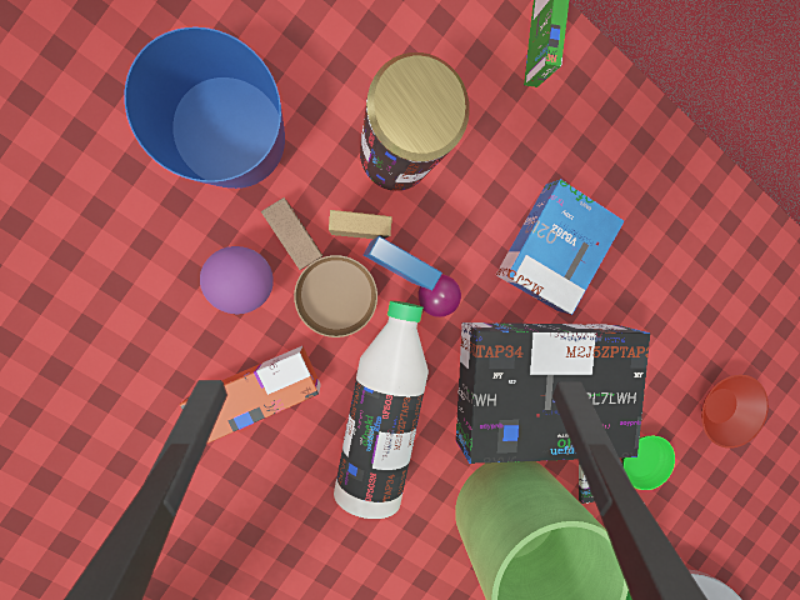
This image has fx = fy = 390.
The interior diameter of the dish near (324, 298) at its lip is 0.071 metres.
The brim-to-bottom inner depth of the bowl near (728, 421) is 0.016 metres.
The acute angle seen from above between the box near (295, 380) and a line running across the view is 22 deg.
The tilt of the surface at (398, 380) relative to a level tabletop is 1 deg.
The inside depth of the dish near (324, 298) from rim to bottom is 0.017 metres.
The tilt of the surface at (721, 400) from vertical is 90 deg.
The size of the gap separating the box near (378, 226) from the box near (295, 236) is 0.017 metres.
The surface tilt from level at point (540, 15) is 90 deg.
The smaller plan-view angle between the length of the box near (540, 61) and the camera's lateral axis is 85 deg.
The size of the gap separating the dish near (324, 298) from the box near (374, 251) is 0.008 metres.
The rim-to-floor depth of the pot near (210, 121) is 0.061 metres.
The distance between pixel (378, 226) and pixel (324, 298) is 0.100 metres.
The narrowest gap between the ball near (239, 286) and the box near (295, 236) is 0.019 metres.
